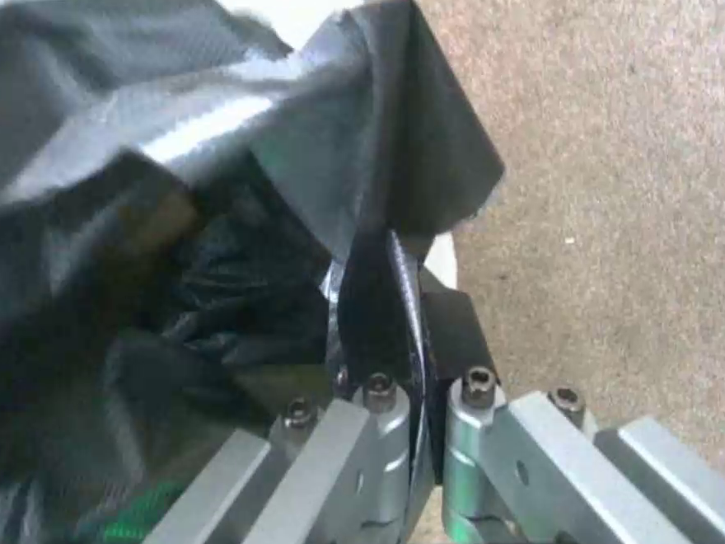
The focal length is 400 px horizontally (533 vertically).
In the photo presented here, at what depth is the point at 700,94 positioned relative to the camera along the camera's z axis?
11.50 inches

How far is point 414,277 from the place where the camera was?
11.8 cm

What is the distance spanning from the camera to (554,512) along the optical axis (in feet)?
0.226

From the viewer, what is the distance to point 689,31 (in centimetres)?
30.5

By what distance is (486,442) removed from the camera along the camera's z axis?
0.088 meters

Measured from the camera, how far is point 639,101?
1.016ft

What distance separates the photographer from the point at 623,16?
330 millimetres

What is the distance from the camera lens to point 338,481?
0.070 meters

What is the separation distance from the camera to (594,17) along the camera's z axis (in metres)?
0.340
